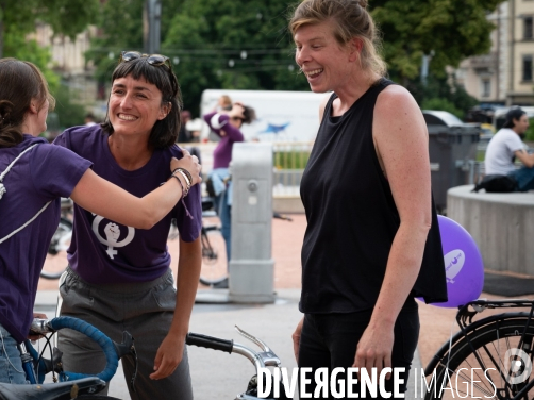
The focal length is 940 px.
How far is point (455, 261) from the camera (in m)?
3.84
